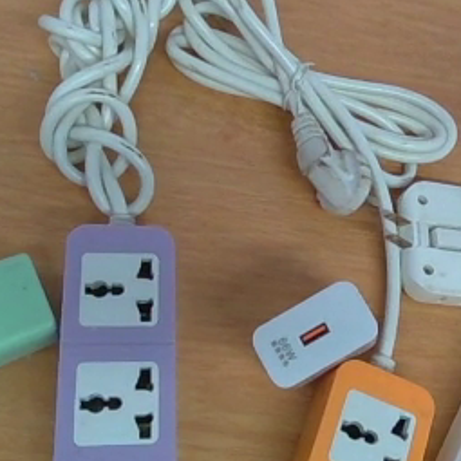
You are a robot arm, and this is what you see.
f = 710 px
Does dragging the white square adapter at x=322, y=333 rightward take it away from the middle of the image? yes
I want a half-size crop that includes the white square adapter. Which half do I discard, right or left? left
